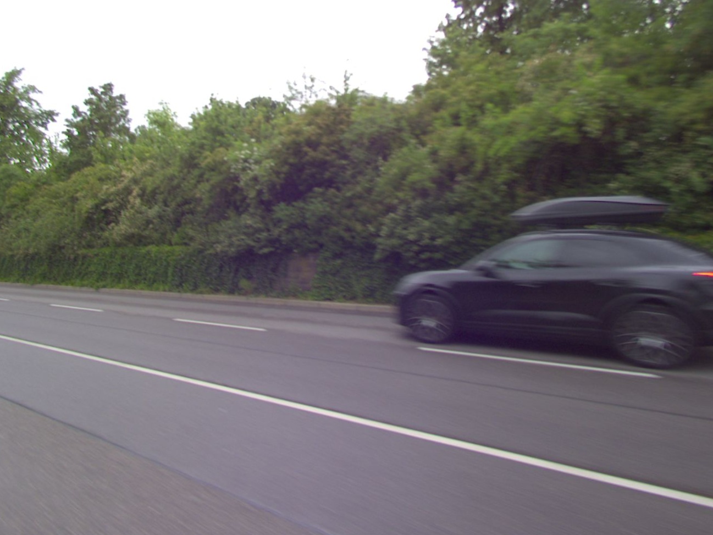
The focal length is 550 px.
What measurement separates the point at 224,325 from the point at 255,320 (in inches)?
34.6

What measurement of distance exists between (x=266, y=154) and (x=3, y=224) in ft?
78.5

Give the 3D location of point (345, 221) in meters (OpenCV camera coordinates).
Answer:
(-0.30, -1.11, 13.77)

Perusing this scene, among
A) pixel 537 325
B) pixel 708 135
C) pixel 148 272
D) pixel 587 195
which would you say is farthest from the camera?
pixel 148 272

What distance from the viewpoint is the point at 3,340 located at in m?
9.13

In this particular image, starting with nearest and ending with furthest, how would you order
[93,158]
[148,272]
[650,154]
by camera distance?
[650,154] < [148,272] < [93,158]

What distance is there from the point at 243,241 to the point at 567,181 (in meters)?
8.49

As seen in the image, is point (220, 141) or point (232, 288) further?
point (220, 141)

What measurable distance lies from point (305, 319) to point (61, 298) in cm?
1146

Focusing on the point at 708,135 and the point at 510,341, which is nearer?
the point at 510,341

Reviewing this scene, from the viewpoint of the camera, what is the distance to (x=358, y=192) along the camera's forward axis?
13783 millimetres

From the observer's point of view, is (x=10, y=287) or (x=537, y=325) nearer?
(x=537, y=325)

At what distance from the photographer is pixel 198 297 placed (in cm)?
1626

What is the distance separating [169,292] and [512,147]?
1154 cm

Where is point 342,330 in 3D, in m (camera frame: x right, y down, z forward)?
(-0.28, 1.11, 10.11)

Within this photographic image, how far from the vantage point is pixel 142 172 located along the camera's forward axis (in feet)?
70.6

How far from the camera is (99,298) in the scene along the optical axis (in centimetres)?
1817

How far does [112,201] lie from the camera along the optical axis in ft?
71.7

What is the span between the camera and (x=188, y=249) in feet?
58.5

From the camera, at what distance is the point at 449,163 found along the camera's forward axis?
12.1 m

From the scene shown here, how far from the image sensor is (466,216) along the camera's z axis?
11.8 metres

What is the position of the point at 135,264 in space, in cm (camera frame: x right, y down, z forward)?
(-799, -10, 1906)

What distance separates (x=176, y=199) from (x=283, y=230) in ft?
22.0
